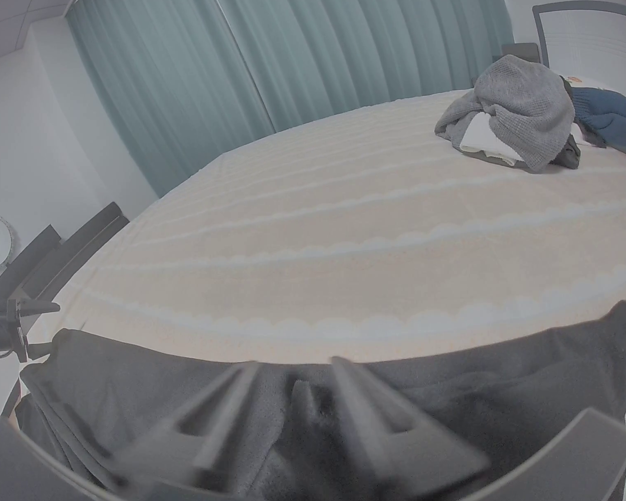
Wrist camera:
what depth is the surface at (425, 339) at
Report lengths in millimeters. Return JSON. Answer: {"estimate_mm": 105}
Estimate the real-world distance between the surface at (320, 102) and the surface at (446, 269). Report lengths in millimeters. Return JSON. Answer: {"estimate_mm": 1408}
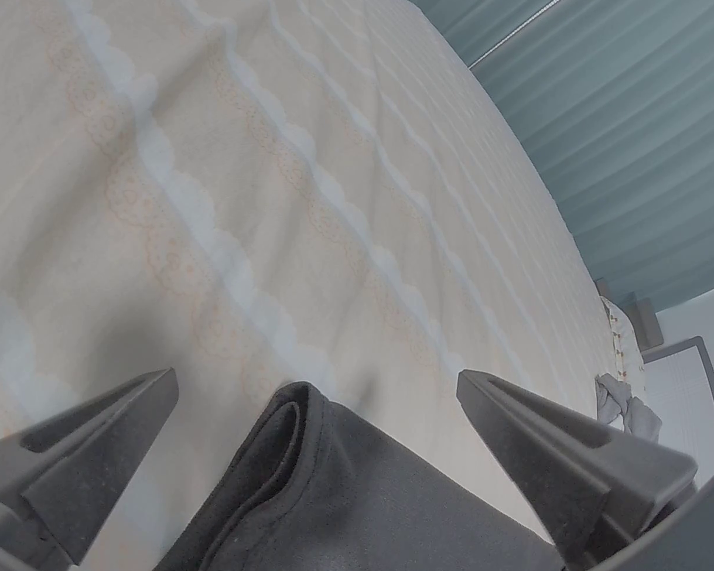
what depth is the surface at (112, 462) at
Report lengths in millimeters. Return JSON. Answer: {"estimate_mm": 54}
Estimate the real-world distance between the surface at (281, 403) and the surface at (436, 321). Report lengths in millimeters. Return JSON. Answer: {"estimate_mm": 118}
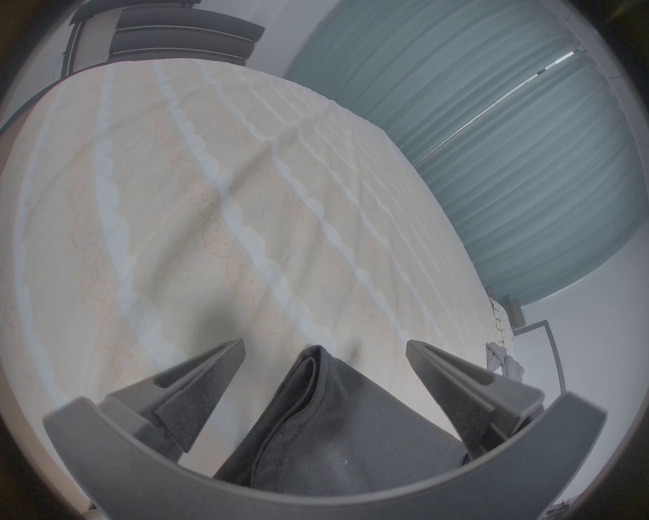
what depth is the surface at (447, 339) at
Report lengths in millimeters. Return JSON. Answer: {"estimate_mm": 245}
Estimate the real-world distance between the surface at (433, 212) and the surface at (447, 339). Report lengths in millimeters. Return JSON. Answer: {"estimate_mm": 573}
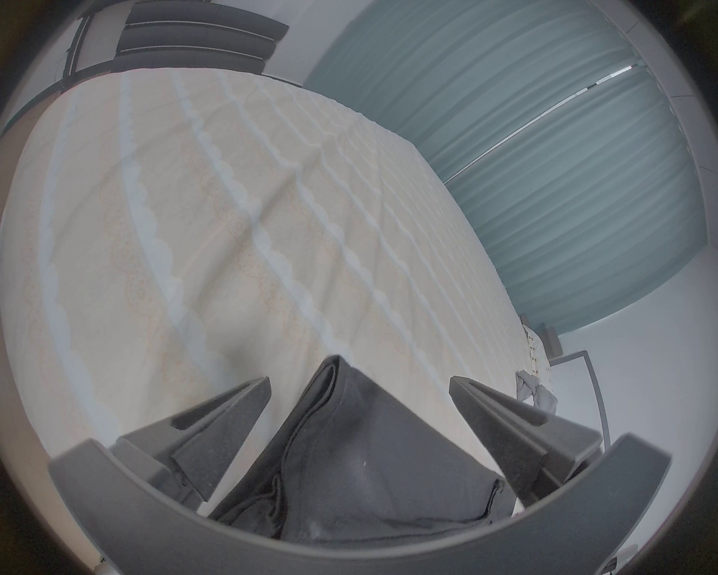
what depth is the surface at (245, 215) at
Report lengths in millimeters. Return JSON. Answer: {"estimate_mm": 133}
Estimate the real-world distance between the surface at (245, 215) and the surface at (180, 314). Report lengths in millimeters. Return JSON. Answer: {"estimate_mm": 88}
